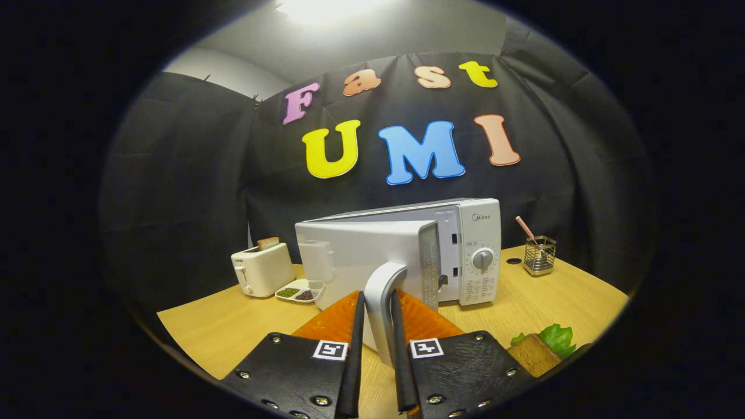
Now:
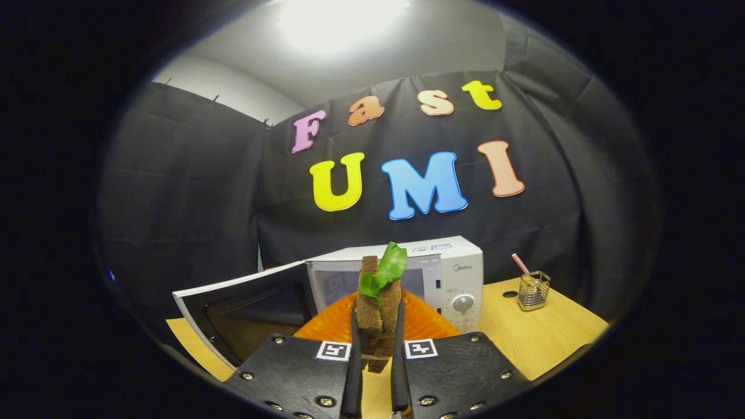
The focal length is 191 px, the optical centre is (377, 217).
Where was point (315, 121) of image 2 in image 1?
[308, 93]
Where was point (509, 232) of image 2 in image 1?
[506, 201]
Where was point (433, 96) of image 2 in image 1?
[430, 72]
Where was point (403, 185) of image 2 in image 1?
[401, 151]
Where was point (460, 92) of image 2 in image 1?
[457, 69]
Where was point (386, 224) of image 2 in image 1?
[383, 190]
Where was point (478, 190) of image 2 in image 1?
[475, 158]
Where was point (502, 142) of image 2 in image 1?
[497, 116]
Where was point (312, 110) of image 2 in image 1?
[305, 83]
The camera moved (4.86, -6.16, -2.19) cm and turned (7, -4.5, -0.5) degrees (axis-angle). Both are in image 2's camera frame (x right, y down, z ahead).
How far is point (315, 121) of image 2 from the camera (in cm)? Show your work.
Same point in image 1: (308, 93)
Lens distortion: too large to triangulate
Depth by eye: about 100.3 cm
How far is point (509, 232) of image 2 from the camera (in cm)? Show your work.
Same point in image 1: (506, 201)
Lens distortion: too large to triangulate
Depth by eye: about 61.6 cm
